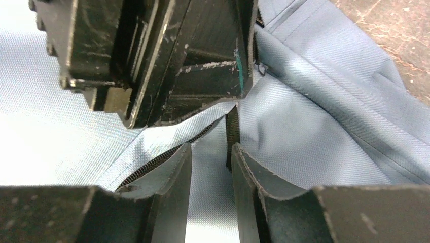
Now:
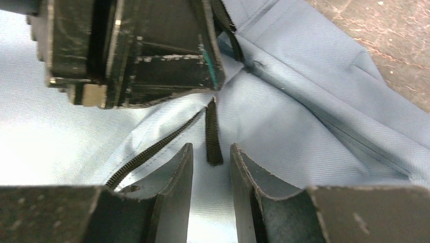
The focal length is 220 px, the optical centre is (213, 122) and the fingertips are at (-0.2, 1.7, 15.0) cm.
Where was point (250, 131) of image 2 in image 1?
[272, 139]
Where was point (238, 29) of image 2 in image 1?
[266, 25]
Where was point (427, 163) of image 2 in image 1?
out of view
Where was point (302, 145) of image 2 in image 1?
[327, 155]
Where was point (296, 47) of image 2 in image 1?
[325, 50]
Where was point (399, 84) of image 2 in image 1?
[418, 94]
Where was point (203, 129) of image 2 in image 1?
[223, 134]
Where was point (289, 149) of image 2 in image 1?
[313, 159]
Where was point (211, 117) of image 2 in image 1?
[232, 123]
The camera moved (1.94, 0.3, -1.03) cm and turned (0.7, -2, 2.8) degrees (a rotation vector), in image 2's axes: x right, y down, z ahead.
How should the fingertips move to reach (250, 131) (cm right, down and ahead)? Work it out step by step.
Match in image 1: (272, 139)
Lens distortion: small
With the camera's turn undone = (272, 139) rotated by (-0.7, 2, -2.8) degrees = (281, 139)
Parallax in x = 281 - 250 = 31 px
Pixels from centre = 281 - 213 = 68 px
Depth = (focal length · move right - pixels from centre · move ahead) / parallax = (220 · 1.94 - 68 · (-1.03)) / 31 = (426.8 - (-70.04)) / 31 = 496.84 / 31 = 16.0 cm
Right of the camera = (x - centre x) · depth / focal length = (250 - 213) · 16.0 / 220 = 2.7 cm
Down from the camera = (y - centre y) · depth / focal length = (131 - 122) · 16.0 / 220 = 0.7 cm
Offset = (right, down, depth) - fingertips = (2.7, 0.7, 16.0) - (-0.2, 1.7, 15.0) = (2.9, -1.0, 1.0) cm
Would the fingertips close on that exact spot? maybe
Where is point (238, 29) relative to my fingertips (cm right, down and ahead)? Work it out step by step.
Match in image 1: (266, 25)
Lens distortion: small
With the camera's turn undone = (266, 25) rotated by (-0.7, 2, -2.8) degrees = (269, 25)
Parallax in x = 269 - 238 = 31 px
Pixels from centre = 269 - 213 = 56 px
Depth = (focal length · move right - pixels from centre · move ahead) / parallax = (220 · 1.94 - 56 · (-1.03)) / 31 = (426.8 - (-57.68)) / 31 = 484.48 / 31 = 15.6 cm
Right of the camera = (x - centre x) · depth / focal length = (238 - 213) · 15.6 / 220 = 1.8 cm
Down from the camera = (y - centre y) · depth / focal length = (29 - 122) · 15.6 / 220 = -6.6 cm
Offset = (right, down, depth) - fingertips = (1.8, -6.6, 15.6) - (-0.2, 1.7, 15.0) = (2.0, -8.3, 0.6) cm
Would the fingertips close on that exact spot? no
